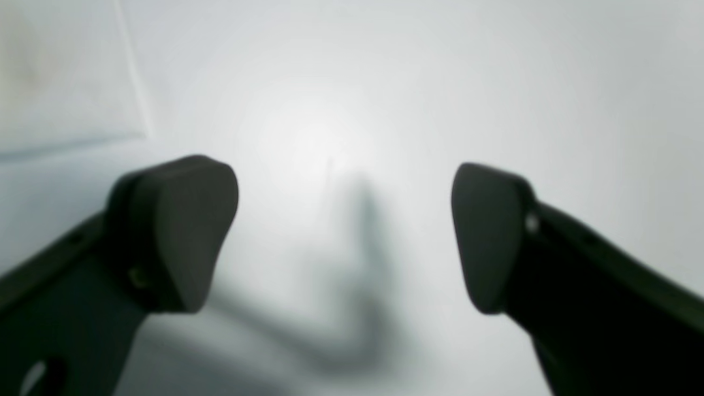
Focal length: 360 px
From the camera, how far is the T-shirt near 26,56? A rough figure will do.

14 centimetres.

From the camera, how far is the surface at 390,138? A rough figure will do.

18 centimetres.

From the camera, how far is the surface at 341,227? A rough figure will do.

17 centimetres.

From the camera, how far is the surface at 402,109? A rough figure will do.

18 centimetres.

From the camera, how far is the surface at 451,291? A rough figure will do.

19 centimetres.

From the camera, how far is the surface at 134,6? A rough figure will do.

15 centimetres.

